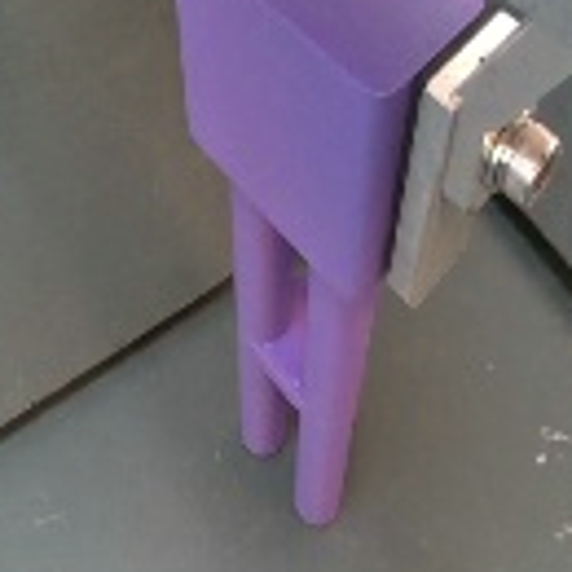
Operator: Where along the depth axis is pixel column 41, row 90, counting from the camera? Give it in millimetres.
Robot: about 230 mm
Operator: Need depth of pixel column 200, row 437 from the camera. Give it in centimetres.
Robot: about 24.5 cm
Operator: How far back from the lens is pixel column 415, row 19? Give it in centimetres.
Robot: about 12.7 cm
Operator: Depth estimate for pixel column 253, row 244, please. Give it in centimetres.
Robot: about 18.5 cm
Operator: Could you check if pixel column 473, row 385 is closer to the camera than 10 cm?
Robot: no
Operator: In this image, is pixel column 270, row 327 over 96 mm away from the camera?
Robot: yes
